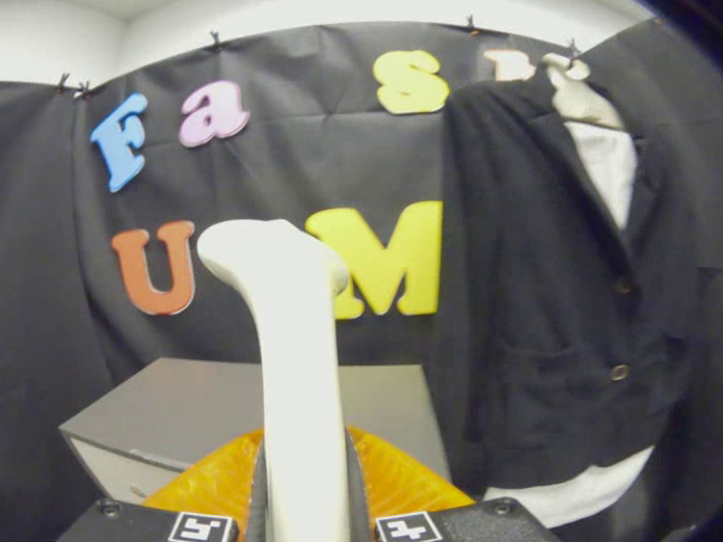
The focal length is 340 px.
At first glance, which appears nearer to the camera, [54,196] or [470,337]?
[470,337]

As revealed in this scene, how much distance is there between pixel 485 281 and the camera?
0.369m

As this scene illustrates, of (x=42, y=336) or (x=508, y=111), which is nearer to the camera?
(x=508, y=111)

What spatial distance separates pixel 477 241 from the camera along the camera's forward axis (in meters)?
0.370

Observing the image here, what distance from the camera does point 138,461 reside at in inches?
10.43

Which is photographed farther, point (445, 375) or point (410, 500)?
point (445, 375)

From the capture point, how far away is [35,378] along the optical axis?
0.528 meters

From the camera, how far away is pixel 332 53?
2.409 feet

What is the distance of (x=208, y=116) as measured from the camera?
74.1 cm

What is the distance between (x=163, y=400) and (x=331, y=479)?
46.1 cm

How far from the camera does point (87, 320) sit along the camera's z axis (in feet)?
2.560

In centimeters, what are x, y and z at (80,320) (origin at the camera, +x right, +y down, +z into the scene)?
(-85.8, 15.6, 74.9)

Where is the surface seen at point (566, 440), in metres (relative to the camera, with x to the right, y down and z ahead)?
(0.280, 0.237, 0.315)

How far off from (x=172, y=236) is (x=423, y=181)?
662mm

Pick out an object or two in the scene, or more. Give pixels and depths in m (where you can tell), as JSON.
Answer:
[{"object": "white shirt", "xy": [606, 162]}, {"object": "grey box-like cabinet", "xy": [180, 412], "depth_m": 0.381}, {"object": "black buttoned jacket", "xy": [555, 313], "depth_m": 0.325}, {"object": "tall garment steamer", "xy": [299, 406]}]

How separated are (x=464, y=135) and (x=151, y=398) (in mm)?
619

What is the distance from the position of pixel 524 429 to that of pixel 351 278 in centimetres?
55.7

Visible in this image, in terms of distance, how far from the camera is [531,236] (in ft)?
1.085
